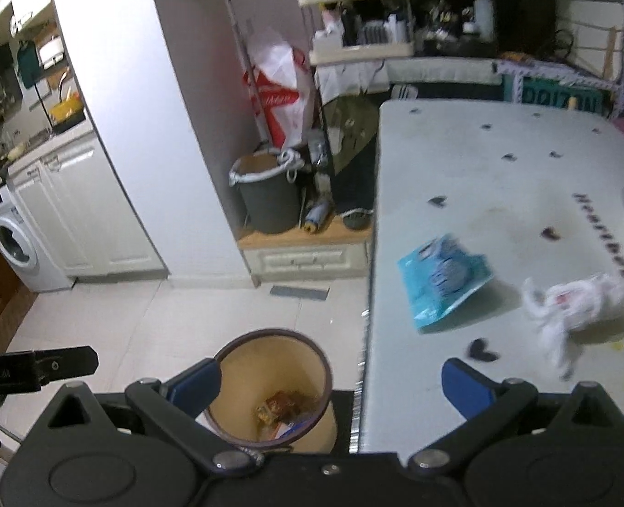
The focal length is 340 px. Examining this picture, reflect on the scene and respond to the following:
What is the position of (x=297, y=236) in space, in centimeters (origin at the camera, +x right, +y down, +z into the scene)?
(-5.6, -6.4, 130.6)

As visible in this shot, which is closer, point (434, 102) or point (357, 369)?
point (434, 102)

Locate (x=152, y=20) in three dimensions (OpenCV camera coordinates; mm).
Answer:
(-498, -721, 789)

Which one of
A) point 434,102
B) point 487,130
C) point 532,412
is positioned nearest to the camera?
point 532,412

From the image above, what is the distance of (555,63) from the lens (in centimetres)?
85.5

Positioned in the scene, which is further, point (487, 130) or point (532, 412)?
point (487, 130)

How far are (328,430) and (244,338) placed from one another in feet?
0.820

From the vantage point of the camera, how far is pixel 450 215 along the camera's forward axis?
0.450 m

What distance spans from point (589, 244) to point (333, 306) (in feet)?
3.420

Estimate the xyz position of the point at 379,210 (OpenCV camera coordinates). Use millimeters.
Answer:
(96, -62, 485)

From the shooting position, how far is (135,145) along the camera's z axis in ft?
3.644

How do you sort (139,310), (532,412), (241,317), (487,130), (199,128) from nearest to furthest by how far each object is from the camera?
(532,412) → (487,130) → (199,128) → (241,317) → (139,310)

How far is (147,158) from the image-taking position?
3.744ft

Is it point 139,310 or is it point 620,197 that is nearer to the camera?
point 620,197

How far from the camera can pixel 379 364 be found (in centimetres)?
30.3

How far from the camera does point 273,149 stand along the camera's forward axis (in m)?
1.333

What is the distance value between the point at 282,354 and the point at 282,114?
0.904m

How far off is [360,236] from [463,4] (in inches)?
36.20

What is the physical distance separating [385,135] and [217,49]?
899 mm

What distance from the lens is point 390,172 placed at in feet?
1.848

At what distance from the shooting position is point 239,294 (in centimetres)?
148.4

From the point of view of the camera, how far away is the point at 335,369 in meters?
1.120

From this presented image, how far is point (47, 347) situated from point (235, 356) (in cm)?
163.7
